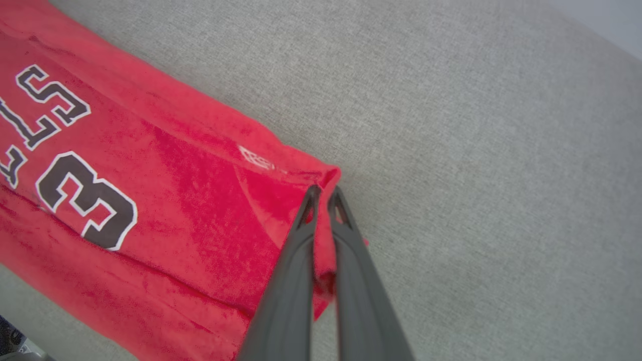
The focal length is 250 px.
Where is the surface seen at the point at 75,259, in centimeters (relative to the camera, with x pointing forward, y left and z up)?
(16.5, 17.2, -5.9)

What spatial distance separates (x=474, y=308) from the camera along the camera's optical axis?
16.8 centimetres

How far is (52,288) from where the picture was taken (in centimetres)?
16.3

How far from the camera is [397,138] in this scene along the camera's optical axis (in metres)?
0.180

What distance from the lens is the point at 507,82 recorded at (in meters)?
0.193

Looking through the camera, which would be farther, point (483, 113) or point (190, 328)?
point (483, 113)

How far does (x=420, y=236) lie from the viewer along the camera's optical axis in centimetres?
17.2

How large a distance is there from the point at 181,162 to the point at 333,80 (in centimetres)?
12.6

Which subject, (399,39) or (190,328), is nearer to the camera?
(190,328)

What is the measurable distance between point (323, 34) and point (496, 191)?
0.583 feet

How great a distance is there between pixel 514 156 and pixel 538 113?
4.6 centimetres

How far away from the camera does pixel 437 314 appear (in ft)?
0.547

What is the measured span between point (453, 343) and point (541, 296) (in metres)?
0.075

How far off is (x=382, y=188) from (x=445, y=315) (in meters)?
0.098

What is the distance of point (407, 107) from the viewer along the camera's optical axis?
18.4 centimetres

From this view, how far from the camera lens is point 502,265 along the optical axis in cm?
17.2

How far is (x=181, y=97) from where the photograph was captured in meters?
0.175

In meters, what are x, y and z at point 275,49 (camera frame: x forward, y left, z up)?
(0.188, 0.034, 0.097)

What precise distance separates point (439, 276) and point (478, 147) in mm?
99

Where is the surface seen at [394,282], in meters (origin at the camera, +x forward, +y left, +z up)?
(0.168, -0.052, -0.073)
